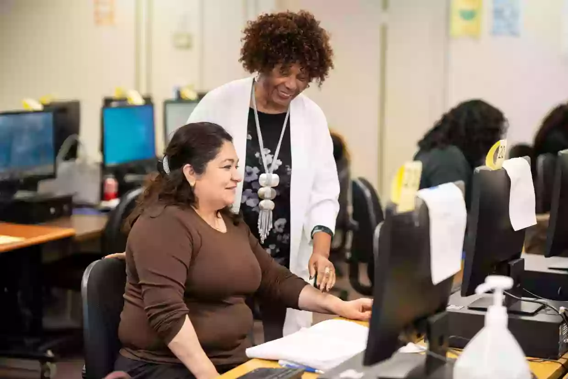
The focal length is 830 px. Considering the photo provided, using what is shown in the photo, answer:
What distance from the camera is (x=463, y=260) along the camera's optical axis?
199 centimetres

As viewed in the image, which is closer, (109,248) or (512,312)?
(512,312)

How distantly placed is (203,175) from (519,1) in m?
4.04

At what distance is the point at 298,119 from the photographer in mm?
2570

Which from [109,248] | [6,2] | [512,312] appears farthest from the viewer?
[6,2]

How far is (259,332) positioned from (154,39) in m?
3.36

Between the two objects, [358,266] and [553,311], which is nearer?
[553,311]

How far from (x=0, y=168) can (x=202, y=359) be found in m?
2.32

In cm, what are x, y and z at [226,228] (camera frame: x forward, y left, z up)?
(215, 15, -10)

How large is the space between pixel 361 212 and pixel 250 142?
56.5 inches

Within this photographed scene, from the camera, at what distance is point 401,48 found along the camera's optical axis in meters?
5.87

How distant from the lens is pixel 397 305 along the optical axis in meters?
1.50

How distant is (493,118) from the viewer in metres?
3.81

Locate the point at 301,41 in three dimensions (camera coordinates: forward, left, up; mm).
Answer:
(2434, -51, 437)

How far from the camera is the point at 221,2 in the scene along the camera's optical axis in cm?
626

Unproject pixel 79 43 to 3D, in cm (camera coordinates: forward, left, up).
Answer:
(670, 165, 118)

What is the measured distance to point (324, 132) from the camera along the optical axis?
2.65 meters

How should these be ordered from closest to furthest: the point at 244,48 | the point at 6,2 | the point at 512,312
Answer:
the point at 512,312 → the point at 244,48 → the point at 6,2

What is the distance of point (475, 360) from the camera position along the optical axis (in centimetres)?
148

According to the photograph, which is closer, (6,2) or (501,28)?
(501,28)

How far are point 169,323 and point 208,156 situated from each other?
0.44 metres

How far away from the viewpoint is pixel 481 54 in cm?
564

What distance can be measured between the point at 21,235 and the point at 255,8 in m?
3.24
